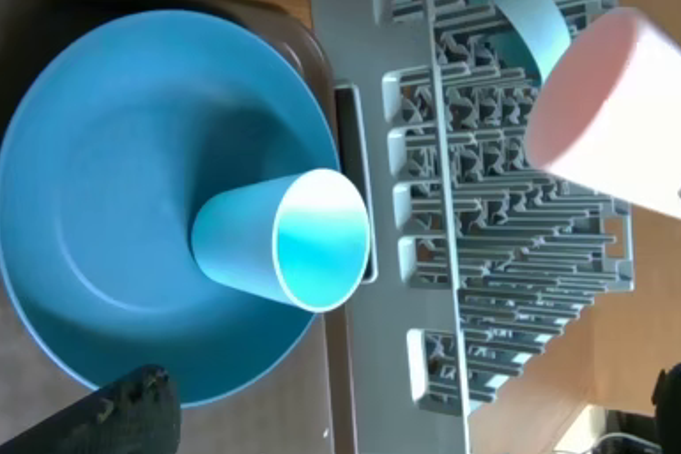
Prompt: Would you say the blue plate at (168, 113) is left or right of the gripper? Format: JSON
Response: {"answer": "left"}

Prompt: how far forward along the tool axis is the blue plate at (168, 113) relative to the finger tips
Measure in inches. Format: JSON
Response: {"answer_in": 9.7}

